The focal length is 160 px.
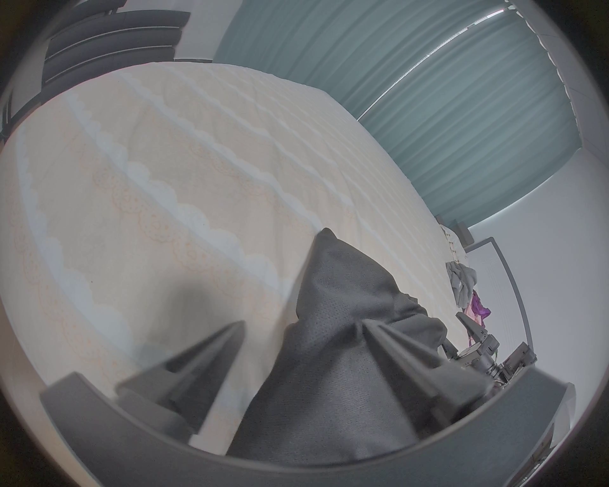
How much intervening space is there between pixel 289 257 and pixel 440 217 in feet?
6.799

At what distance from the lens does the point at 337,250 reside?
0.149 m

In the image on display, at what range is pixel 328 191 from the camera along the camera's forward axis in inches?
8.18

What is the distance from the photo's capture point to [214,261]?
0.297 feet

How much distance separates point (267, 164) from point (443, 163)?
1.755m

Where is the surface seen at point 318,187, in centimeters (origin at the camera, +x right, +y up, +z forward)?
(1.9, 6.9, 19.8)

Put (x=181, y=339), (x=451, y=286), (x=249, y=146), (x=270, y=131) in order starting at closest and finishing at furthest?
(x=181, y=339) < (x=249, y=146) < (x=270, y=131) < (x=451, y=286)

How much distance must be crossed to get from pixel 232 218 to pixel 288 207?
0.057m

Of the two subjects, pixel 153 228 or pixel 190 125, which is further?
pixel 190 125

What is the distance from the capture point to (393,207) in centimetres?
38.6

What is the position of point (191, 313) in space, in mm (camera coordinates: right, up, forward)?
(-58, -36, 71)

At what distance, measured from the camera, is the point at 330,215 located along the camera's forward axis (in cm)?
18.8

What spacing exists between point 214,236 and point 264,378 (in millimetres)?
92

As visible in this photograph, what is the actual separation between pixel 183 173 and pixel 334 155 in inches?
10.35

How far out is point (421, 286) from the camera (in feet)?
0.939

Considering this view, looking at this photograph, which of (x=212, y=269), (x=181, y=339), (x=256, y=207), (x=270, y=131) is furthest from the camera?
(x=270, y=131)

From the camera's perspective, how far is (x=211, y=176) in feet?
0.368

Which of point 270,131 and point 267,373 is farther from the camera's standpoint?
point 270,131

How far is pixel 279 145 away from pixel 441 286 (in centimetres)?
57.4

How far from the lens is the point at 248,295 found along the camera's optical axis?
95 millimetres

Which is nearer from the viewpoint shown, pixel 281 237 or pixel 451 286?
pixel 281 237

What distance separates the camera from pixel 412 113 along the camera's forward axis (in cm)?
96.5

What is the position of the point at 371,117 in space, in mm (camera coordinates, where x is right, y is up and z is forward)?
(564, 1054, 1103)
